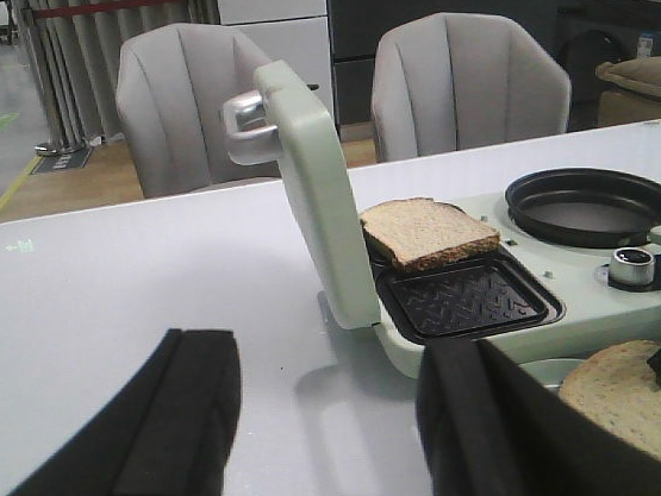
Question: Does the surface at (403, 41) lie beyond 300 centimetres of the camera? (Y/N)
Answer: N

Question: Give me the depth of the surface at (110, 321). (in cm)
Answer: 61.6 centimetres

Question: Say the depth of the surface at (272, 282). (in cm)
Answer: 65.8 centimetres

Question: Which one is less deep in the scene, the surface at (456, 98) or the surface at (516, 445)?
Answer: the surface at (516, 445)

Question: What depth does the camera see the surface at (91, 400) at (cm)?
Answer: 50.8 centimetres

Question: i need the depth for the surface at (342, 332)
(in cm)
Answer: 56.0 centimetres

